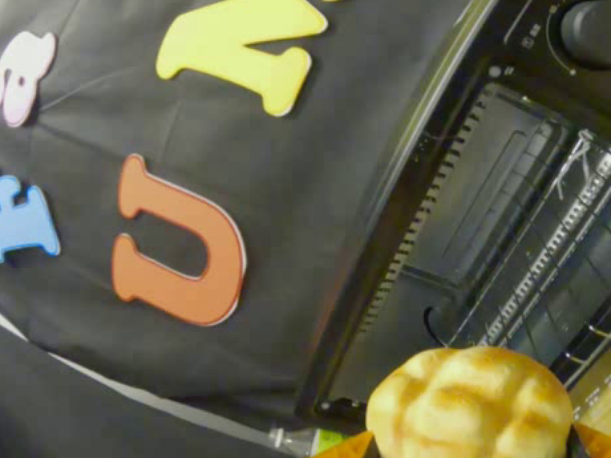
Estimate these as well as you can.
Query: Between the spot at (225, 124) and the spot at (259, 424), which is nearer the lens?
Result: In the depth comparison of the spot at (259, 424) and the spot at (225, 124), the closer one is the spot at (225, 124).
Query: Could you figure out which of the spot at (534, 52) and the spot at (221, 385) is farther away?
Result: Between the spot at (534, 52) and the spot at (221, 385), the one lying at greater depth is the spot at (221, 385).
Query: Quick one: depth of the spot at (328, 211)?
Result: From the viewpoint of this photo, the spot at (328, 211) is 24.7 inches away.
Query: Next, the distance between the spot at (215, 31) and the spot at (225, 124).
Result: The spot at (215, 31) and the spot at (225, 124) sit about 7.1 inches from each other.
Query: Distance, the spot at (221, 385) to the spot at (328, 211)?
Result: The direct distance between the spot at (221, 385) and the spot at (328, 211) works out to 19.3 inches.
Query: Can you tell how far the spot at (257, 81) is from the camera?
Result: The camera's distance to the spot at (257, 81) comes out to 24.2 inches.
